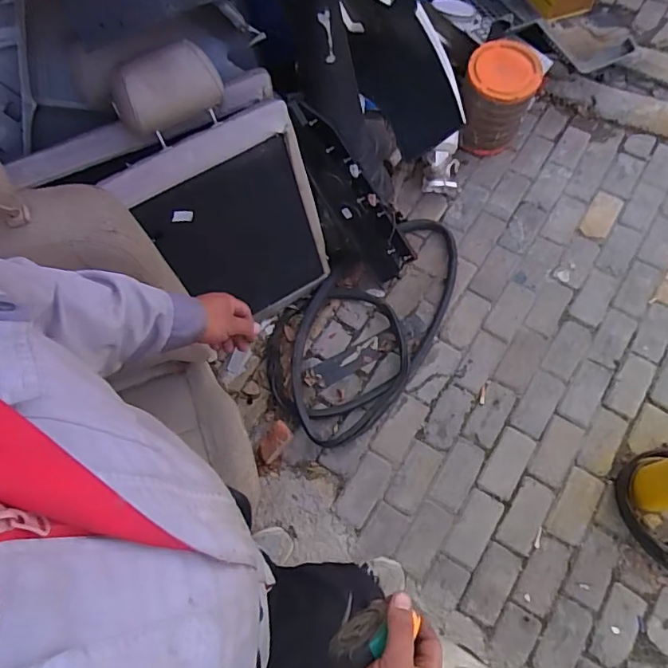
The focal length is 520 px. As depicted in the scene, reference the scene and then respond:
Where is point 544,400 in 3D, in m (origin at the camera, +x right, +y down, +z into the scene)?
(0.615, 0.194, 1.522)

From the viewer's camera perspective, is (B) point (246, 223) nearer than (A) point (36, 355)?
No

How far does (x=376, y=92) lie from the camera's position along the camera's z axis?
1635 mm

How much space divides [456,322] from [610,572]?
2.584 feet

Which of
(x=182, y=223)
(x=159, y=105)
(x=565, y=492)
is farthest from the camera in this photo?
(x=565, y=492)

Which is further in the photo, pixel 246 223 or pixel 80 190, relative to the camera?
pixel 246 223

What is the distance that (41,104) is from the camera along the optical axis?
126.6 centimetres

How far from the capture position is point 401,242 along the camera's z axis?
167.7 centimetres

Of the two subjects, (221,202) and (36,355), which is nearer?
(36,355)

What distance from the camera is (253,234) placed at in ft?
4.595

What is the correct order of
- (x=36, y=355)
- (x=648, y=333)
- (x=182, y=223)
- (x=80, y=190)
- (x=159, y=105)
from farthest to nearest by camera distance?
(x=648, y=333), (x=182, y=223), (x=159, y=105), (x=80, y=190), (x=36, y=355)

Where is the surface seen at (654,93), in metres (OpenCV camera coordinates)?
(1.227, -0.922, 2.001)

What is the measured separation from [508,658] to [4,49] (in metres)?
1.882

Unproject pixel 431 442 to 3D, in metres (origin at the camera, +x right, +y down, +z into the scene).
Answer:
(0.280, 0.309, 1.494)

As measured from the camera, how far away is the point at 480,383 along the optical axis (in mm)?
1557

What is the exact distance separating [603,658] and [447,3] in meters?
2.051

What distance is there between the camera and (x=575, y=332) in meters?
1.610

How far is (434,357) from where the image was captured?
158.1 centimetres

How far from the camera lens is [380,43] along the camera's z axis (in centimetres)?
151.4

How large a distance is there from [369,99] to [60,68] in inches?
35.43

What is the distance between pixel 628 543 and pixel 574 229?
0.984 meters

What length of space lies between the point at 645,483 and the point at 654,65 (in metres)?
1.646

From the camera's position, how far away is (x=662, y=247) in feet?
5.666
